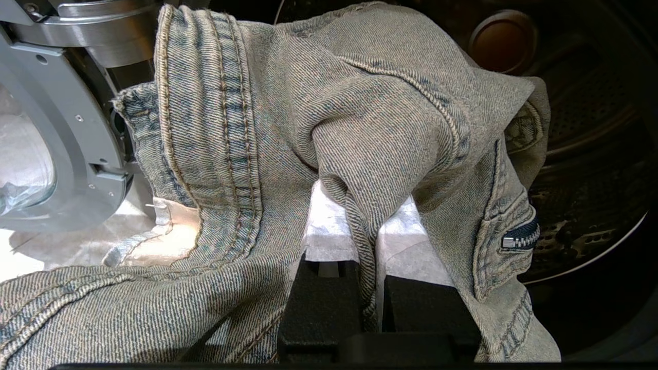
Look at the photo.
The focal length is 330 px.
1. Depth to point <105, 102>, please. I need it in centimetres. Answer in JSON.
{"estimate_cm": 30.0}
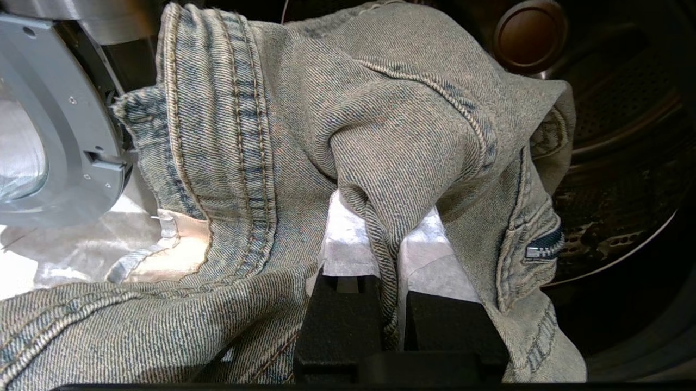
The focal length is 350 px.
2. Depth to point <120, 159>, please. I need it in centimetres. Answer in JSON.
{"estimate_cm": 35.4}
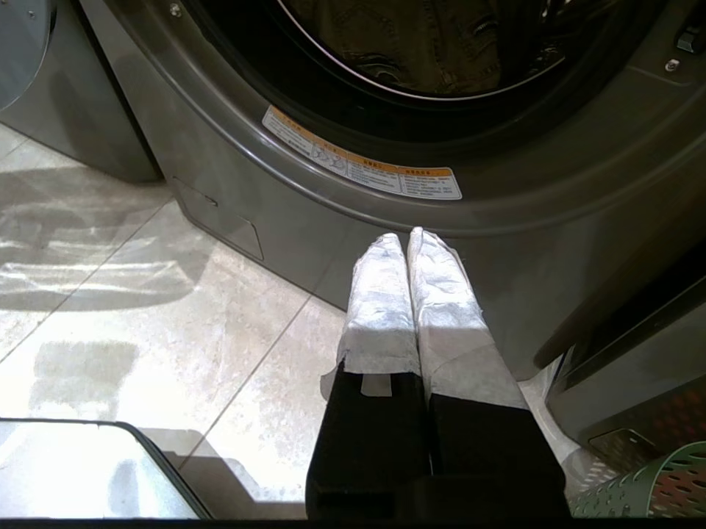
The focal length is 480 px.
3. Depth to the dark grey front-loading washer @ <554, 191>, please. I need it in centimetres. Answer in JSON.
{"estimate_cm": 40.3}
